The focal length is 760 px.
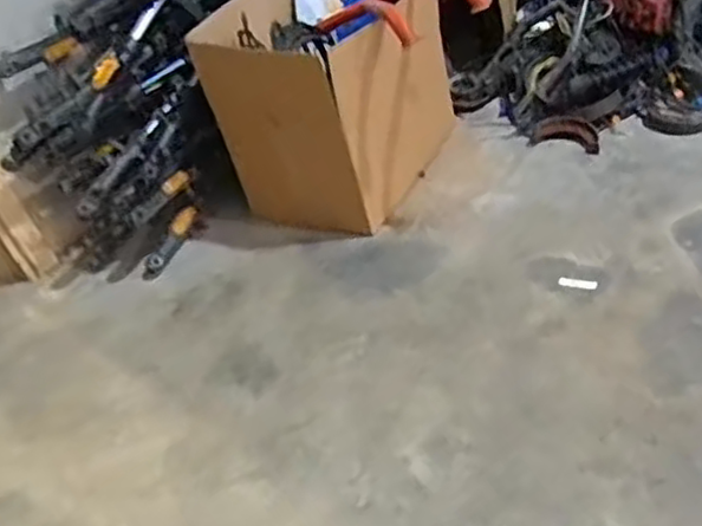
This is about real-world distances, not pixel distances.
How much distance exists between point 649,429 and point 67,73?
121.4 cm

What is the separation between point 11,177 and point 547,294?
991 mm

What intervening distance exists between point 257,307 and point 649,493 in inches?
30.18

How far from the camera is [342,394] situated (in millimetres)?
1250

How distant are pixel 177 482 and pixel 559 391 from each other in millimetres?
581

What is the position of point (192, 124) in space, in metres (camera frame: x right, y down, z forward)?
(-0.295, -0.271, 1.596)

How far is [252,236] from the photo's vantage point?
5.354 feet

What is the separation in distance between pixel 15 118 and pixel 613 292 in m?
1.113

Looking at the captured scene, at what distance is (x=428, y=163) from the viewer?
5.408 feet

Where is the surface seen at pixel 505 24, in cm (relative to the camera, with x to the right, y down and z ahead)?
(39.0, -59.3, 185.8)

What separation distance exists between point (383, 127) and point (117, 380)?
25.13 inches

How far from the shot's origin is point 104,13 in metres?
1.551

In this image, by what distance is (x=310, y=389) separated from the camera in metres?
1.262

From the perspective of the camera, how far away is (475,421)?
1.160 metres

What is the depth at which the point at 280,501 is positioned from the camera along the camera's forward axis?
111.8 centimetres

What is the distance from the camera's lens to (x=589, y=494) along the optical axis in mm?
1018

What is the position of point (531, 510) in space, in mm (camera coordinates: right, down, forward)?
(250, 340, 1015)

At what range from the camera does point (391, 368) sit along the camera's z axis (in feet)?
4.184
